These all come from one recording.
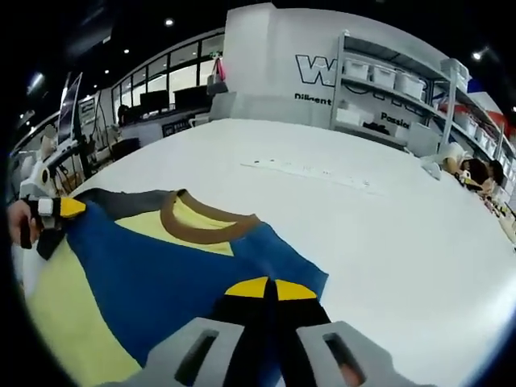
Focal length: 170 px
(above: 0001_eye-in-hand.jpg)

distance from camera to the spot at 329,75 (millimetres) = 1771
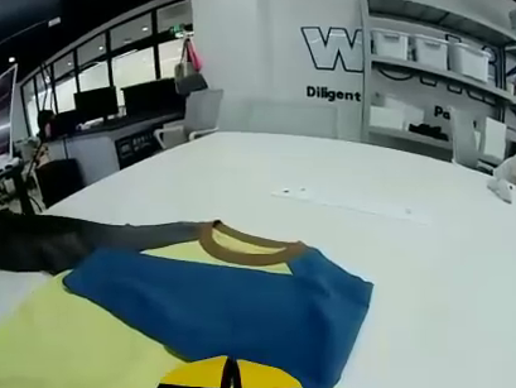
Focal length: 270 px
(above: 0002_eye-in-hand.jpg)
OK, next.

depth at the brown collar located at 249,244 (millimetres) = 327
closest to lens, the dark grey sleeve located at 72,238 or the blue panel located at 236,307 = blue panel
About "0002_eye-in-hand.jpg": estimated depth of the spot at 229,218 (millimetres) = 398
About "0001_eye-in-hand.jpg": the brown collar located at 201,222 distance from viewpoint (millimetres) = 189
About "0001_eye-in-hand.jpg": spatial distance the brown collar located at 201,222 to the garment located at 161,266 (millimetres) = 73
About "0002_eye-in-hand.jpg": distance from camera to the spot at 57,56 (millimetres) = 3622
